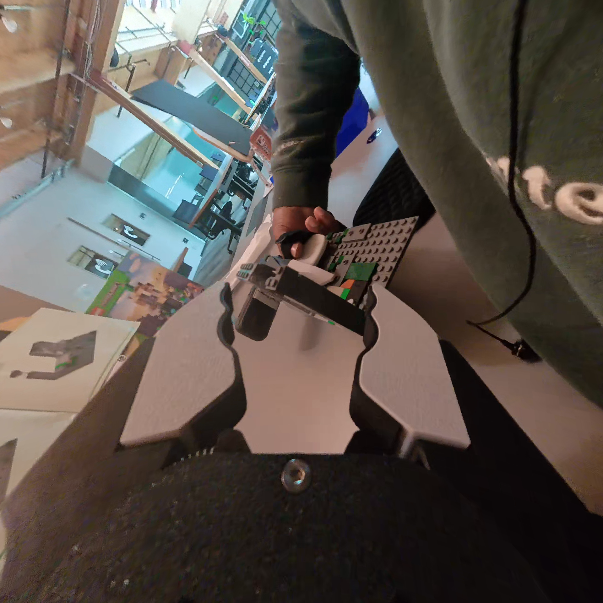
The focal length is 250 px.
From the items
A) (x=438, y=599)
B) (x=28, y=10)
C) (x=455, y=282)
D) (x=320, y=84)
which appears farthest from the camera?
(x=28, y=10)

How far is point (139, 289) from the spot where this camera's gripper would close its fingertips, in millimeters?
626

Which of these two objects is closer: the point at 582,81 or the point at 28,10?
the point at 582,81

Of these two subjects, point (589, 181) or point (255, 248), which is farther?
point (255, 248)

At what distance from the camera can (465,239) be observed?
15.4 cm

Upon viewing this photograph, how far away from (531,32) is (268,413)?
14.61 inches

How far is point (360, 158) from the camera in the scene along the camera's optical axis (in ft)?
1.650

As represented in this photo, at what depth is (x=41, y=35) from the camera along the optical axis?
3388mm

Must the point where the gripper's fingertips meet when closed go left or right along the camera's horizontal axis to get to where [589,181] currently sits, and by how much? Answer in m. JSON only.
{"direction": "right", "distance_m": 0.074}

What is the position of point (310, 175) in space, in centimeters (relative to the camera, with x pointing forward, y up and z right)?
(33.8, 16.8, 1.2)

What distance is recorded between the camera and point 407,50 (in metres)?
0.136

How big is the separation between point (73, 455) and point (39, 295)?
18.001ft

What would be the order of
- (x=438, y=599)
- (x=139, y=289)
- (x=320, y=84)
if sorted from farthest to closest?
(x=139, y=289)
(x=320, y=84)
(x=438, y=599)

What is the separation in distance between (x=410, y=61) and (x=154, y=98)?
121.0 centimetres

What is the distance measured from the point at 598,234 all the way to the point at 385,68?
0.152m

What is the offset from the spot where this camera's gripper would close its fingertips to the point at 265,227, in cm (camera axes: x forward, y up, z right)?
(50.0, 18.0, -9.1)

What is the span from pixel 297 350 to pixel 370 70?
300mm

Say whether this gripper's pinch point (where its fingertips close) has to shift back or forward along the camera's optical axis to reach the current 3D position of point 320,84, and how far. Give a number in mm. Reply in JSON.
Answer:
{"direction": "forward", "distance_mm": 183}

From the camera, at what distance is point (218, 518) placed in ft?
0.142

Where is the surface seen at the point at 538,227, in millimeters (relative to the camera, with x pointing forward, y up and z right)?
(91, 27, 85)

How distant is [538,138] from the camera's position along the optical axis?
0.070 metres

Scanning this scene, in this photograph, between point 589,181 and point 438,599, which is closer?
point 438,599

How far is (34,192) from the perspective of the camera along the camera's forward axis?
4229 mm

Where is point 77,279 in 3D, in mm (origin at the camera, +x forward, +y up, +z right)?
(4305, 366, -3813)

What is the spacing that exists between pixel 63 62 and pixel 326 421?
6.110 meters

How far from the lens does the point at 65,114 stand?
168.76 inches

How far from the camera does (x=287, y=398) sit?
330 mm
